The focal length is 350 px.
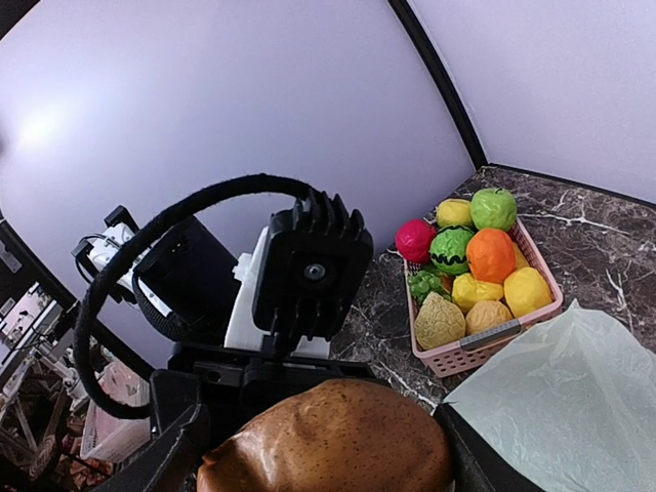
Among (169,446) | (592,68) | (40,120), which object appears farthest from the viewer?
(40,120)

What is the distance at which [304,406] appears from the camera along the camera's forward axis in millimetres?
75

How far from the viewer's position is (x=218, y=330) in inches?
8.36

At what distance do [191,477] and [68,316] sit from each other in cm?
89.5

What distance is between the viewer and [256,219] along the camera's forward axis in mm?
736

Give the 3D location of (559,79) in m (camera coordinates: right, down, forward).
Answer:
(0.431, -0.299, 0.478)

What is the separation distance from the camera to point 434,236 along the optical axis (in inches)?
22.15

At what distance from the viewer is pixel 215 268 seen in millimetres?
211

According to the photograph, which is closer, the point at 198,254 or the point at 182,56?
the point at 198,254

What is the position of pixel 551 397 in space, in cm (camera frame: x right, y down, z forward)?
(24.6, 15.9, 29.0)

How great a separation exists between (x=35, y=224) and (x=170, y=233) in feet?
2.10

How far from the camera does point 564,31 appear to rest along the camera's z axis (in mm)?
398

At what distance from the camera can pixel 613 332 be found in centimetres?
25.4

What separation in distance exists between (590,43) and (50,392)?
471.1 cm

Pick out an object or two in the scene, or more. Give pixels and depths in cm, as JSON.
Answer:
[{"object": "pink basket", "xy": [482, 344], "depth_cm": 39.5}, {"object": "orange fruit", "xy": [492, 252], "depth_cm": 42.6}]

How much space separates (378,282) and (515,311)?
1.156ft

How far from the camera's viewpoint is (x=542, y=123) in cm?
58.7

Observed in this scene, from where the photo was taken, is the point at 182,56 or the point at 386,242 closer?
the point at 182,56
